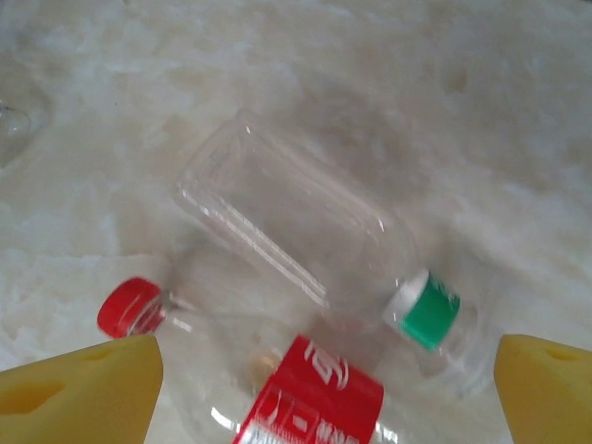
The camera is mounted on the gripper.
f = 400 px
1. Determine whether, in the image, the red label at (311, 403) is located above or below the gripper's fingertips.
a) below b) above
a) below
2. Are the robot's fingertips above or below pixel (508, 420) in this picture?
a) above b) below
a) above
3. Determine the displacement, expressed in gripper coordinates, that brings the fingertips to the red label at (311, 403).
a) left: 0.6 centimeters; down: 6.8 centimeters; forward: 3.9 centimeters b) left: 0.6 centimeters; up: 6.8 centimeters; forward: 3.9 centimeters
a) left: 0.6 centimeters; down: 6.8 centimeters; forward: 3.9 centimeters
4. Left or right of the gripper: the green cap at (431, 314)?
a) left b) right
b) right
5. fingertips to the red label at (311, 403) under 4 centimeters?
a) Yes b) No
b) No
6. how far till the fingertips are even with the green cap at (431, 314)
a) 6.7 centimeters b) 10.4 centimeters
a) 6.7 centimeters
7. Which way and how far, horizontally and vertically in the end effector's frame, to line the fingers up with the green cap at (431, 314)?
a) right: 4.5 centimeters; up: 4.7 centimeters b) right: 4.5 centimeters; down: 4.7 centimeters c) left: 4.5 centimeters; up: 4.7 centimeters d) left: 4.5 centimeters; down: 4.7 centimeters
b) right: 4.5 centimeters; down: 4.7 centimeters
